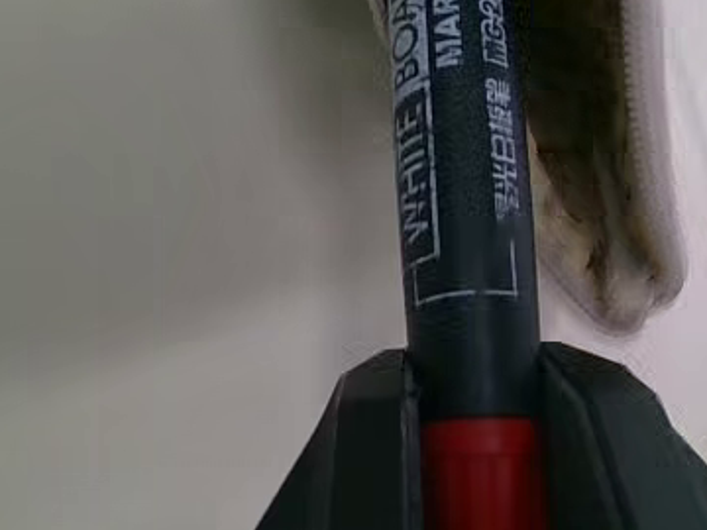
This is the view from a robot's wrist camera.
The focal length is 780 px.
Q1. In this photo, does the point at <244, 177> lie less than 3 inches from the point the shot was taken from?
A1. Nope.

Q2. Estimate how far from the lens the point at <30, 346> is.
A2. Around 4.3 inches.

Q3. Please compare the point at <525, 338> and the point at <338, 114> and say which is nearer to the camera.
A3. The point at <525, 338>.

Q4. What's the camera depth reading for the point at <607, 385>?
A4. Around 3.2 inches.

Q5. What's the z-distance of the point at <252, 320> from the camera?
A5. Around 5.4 inches.

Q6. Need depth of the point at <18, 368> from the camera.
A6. Around 4.3 inches.

